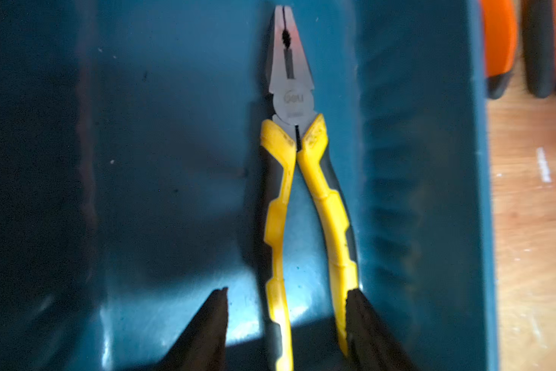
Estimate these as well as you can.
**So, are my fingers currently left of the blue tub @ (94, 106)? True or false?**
False

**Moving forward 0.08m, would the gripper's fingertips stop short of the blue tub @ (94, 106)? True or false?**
False

